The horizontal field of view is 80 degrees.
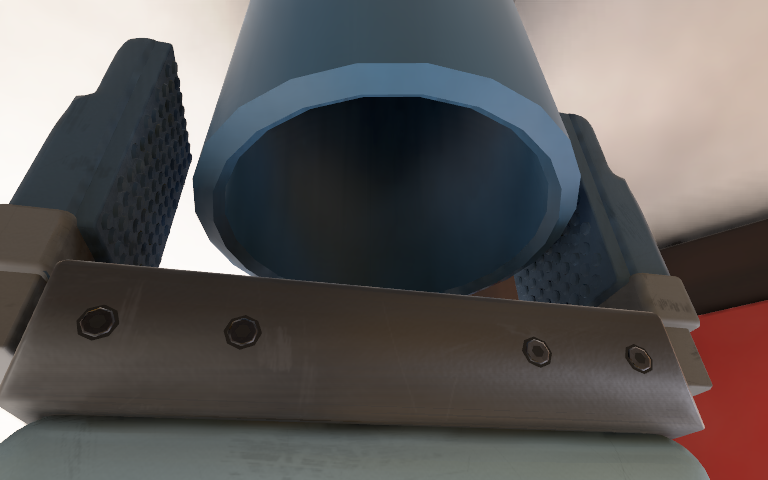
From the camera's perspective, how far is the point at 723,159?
8.45 inches

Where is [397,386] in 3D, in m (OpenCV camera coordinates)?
(0.002, 0.020, 0.062)

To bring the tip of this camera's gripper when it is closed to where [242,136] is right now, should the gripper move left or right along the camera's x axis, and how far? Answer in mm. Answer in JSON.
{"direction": "left", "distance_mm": 18}

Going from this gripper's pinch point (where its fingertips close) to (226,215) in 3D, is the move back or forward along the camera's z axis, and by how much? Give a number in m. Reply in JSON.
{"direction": "back", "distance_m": 0.032}

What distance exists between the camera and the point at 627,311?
7.9 cm

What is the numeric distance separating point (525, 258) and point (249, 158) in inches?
2.80

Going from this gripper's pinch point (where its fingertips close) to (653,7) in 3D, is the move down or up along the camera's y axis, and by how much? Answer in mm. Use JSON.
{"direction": "up", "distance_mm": 49}

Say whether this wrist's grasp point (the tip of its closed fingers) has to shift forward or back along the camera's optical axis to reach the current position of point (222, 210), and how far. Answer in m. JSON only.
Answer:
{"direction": "back", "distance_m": 0.034}

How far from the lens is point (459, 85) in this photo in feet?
0.230

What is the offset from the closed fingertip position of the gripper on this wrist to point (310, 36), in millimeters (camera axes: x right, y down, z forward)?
(-7, -5, -52)

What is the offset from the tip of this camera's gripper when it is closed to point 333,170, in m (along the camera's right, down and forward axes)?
(-0.011, 0.006, 0.021)

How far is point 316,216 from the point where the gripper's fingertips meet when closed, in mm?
27

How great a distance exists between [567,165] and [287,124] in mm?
87

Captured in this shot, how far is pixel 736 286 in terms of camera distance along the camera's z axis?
23.6 cm

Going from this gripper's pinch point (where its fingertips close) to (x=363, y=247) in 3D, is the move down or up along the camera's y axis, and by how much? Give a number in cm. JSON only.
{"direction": "down", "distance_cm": 3.1}

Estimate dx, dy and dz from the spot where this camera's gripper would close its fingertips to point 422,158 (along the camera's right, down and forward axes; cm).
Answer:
(1.8, 0.2, 2.6)

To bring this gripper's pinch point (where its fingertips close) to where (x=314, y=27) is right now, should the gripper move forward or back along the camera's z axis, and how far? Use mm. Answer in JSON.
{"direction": "back", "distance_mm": 51}

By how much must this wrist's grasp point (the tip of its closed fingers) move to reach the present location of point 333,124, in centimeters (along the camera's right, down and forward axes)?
(-1.2, -1.1, 3.2)

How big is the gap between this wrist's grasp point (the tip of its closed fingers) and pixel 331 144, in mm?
29

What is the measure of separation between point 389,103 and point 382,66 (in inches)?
4.26
